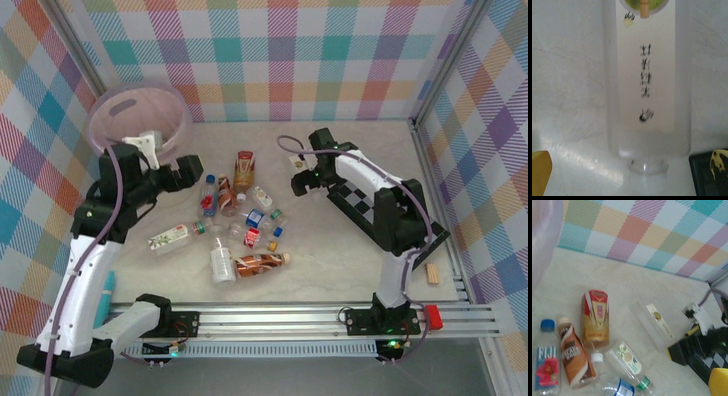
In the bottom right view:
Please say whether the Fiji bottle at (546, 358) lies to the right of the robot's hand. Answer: no
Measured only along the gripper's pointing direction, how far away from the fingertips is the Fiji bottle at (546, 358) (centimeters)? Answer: 20.4
